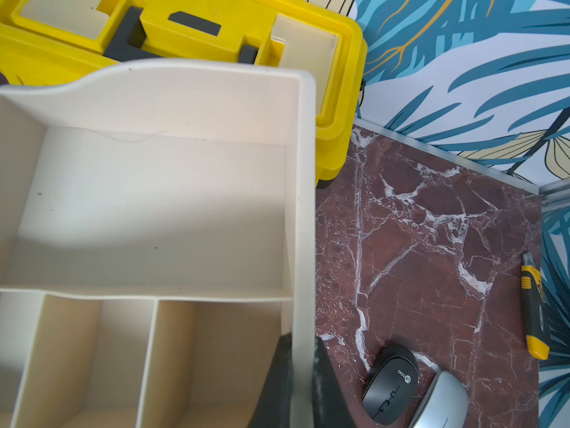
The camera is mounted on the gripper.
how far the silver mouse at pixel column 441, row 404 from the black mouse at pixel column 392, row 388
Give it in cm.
around 7.9 centimeters
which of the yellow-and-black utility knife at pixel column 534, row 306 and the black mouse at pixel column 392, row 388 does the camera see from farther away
the yellow-and-black utility knife
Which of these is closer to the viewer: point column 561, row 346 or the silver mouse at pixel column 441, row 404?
the silver mouse at pixel column 441, row 404
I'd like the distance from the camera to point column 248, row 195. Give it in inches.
around 6.0 inches
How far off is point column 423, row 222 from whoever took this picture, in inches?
around 16.2 inches
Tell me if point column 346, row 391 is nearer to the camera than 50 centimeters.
yes
